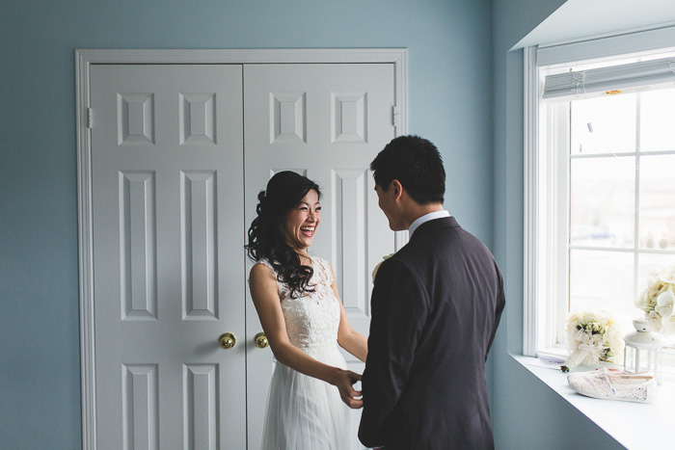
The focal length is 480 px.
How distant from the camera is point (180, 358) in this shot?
2.18m

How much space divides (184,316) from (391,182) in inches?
51.7

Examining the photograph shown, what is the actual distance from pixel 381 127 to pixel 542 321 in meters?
1.07

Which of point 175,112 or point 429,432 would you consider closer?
point 429,432

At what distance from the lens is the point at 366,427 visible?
1.25m

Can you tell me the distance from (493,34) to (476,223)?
0.84 meters

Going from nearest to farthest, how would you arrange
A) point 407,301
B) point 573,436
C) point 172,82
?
point 407,301, point 573,436, point 172,82

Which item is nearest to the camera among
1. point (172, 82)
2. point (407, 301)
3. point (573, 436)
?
point (407, 301)

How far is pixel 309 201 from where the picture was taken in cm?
175

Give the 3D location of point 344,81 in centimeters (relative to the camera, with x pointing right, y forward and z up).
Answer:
(3, 215, 64)

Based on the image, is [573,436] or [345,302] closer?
[573,436]

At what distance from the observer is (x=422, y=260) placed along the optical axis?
1.19 m

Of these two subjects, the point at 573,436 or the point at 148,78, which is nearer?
the point at 573,436

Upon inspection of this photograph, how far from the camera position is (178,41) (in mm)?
2145

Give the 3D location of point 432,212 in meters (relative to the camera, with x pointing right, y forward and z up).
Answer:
(0.25, 1.29, 0.03)

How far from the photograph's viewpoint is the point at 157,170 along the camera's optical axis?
2.15m

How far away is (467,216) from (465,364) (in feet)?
3.49

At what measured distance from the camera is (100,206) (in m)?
2.16

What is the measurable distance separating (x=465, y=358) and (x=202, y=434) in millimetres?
1466

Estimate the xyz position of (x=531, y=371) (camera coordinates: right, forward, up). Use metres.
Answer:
(0.74, 1.84, -0.56)

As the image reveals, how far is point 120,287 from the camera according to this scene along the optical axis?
217 centimetres

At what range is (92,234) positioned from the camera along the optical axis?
7.09 ft

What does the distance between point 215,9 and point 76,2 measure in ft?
2.03
